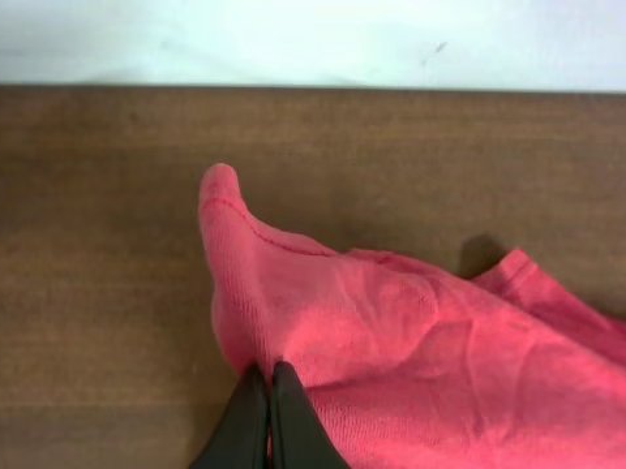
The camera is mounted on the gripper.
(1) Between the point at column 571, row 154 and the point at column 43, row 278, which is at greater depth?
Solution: The point at column 571, row 154
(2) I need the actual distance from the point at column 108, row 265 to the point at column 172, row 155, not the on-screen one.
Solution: Approximately 5.8 cm
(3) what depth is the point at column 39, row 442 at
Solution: Approximately 16.6 cm
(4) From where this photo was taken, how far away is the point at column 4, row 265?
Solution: Approximately 17.4 cm
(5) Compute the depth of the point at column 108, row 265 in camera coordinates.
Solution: Approximately 18.2 cm
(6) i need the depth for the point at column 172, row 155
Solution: Approximately 19.5 cm
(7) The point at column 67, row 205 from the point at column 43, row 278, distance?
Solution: Approximately 3.4 cm
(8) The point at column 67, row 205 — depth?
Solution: Approximately 18.3 cm
